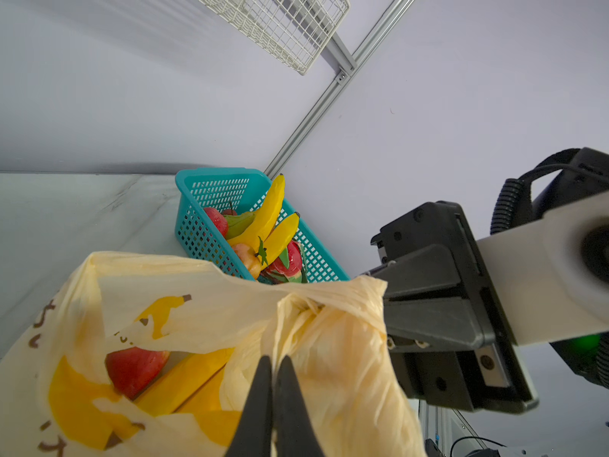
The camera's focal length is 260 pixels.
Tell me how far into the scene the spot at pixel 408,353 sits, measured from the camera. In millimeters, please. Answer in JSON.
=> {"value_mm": 164}
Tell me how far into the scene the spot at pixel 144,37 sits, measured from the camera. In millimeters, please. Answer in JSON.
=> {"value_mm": 323}
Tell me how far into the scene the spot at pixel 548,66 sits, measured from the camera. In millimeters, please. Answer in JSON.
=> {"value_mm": 586}
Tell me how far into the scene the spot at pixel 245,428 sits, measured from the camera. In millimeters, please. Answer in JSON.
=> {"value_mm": 63}
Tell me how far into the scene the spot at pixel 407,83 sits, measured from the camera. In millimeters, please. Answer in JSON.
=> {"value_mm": 689}
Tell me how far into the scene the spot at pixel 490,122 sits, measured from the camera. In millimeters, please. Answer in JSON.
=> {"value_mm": 636}
